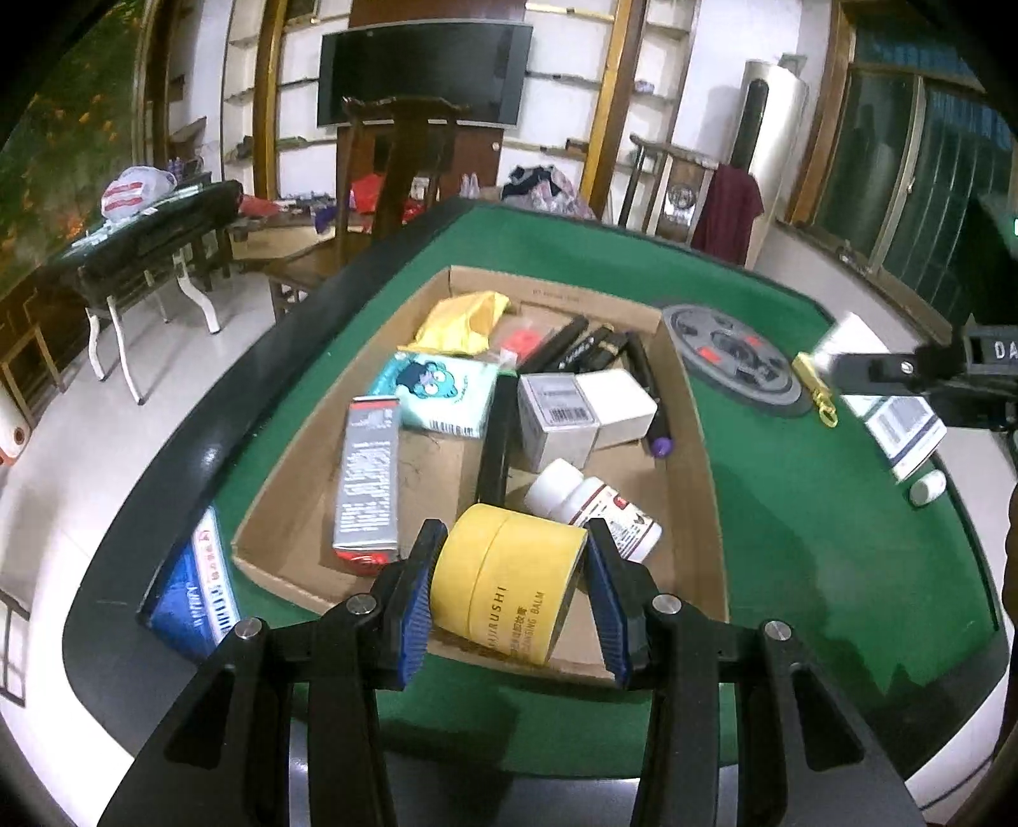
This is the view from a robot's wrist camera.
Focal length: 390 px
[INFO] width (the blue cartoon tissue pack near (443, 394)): 3 inches.
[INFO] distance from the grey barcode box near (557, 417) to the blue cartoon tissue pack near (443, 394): 3 inches.
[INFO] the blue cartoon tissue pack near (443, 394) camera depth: 9 inches.
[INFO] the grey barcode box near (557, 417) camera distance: 8 inches.
